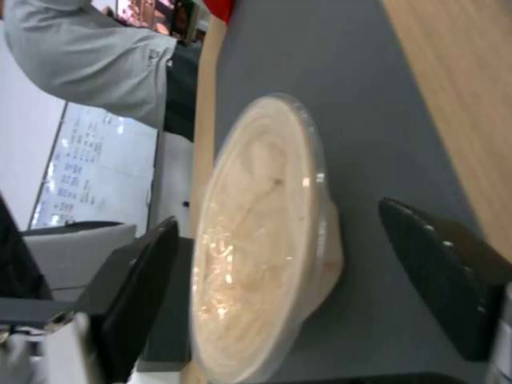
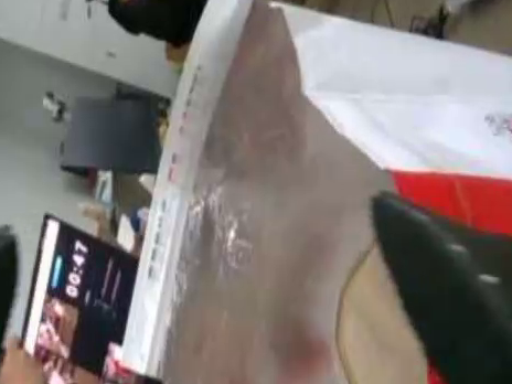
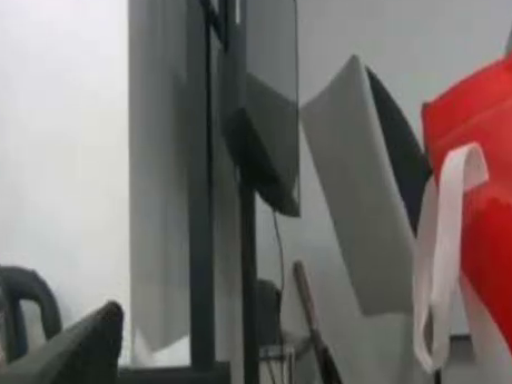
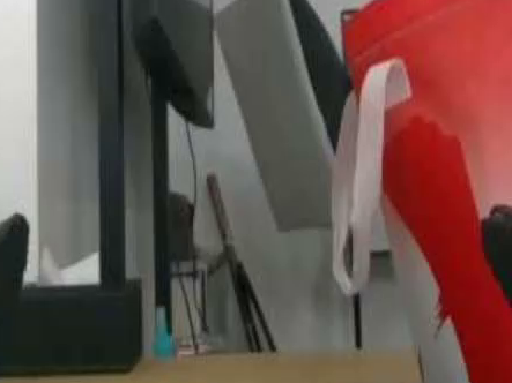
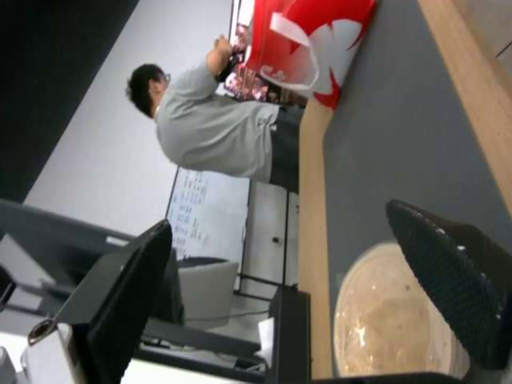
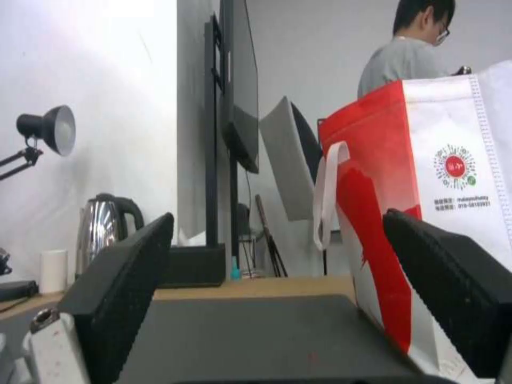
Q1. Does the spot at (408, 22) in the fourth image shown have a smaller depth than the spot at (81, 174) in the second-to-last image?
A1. yes

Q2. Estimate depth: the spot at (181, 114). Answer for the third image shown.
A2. 127.0 cm

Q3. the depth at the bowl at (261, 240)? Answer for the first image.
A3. 23.3 cm

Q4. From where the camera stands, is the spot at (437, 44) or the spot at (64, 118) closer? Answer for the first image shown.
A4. the spot at (437, 44)

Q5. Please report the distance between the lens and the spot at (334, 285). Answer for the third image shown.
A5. 334.6 cm

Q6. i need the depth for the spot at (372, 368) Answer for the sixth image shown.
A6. 36.1 cm

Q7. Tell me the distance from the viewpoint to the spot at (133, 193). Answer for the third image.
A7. 102.1 cm

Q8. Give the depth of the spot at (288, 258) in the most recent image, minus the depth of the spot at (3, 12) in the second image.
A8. -197.3 cm

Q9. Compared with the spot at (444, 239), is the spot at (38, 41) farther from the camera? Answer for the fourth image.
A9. yes

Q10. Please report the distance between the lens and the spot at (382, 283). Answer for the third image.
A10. 209.6 cm

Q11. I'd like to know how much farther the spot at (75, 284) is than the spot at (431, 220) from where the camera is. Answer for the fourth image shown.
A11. 49.6 cm

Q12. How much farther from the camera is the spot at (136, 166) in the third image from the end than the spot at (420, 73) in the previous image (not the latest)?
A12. 106.0 cm

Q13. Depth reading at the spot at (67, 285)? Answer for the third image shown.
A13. 100.4 cm

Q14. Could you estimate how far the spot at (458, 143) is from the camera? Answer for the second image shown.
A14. 25.9 cm

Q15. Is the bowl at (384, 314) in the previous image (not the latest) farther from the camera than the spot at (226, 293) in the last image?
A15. no

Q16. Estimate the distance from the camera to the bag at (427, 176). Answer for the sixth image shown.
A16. 34.7 cm

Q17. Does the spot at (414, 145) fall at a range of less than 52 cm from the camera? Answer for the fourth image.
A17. yes

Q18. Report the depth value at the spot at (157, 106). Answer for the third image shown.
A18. 113.5 cm

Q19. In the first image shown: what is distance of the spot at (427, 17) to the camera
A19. 15.3 cm

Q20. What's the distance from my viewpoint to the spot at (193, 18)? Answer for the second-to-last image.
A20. 474.2 cm

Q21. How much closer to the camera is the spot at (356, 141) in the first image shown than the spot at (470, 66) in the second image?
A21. 15.3 cm

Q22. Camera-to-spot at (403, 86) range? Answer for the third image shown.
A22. 311.4 cm

